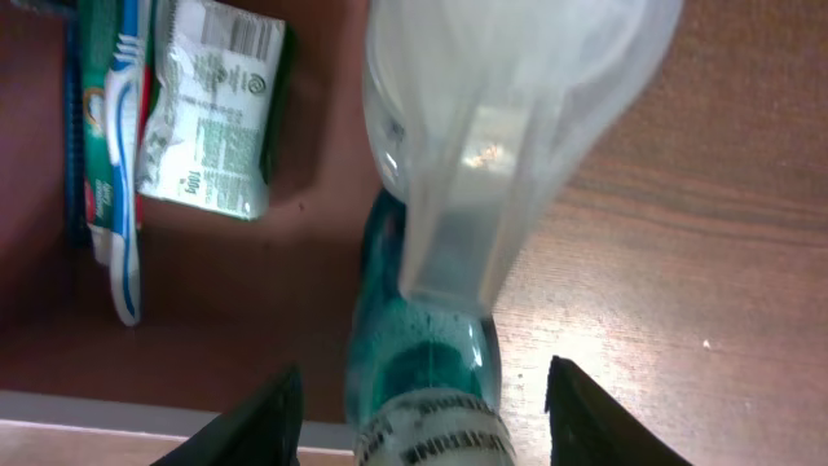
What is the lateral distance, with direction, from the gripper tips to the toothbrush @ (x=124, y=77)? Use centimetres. 11.3 cm left.
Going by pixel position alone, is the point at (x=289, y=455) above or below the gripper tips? Below.
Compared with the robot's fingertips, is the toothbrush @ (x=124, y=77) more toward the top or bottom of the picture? Top.
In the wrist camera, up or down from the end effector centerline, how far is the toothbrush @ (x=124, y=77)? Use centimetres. 5.9 cm up.
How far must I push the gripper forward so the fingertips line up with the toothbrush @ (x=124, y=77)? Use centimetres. 10.2 cm.
